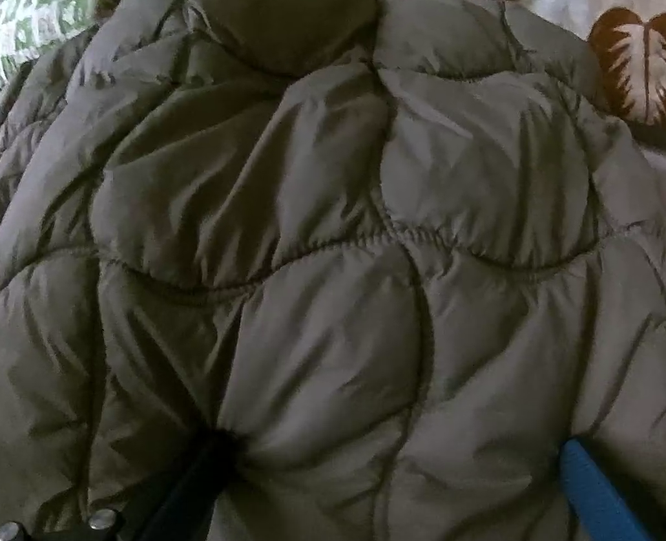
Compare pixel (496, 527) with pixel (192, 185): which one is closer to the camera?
Pixel (496, 527)

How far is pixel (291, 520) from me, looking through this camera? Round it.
Approx. 10 cm

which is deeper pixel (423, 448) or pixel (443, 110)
Pixel (443, 110)

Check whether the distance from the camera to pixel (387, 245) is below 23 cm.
Yes

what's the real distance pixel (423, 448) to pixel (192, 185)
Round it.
Approx. 10 cm

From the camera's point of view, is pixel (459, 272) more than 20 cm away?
No

